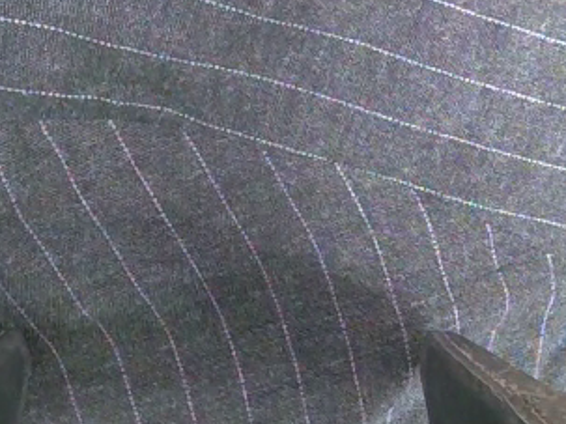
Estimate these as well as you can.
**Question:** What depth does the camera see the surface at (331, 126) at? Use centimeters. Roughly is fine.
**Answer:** 15cm

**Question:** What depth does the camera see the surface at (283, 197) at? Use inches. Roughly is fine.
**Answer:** 6in

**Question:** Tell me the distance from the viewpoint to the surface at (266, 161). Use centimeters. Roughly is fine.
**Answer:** 15cm

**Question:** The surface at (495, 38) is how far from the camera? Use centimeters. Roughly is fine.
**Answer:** 15cm

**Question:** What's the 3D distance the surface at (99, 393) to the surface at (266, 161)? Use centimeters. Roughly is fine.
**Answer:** 6cm

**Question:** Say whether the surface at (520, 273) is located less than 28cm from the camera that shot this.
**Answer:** yes

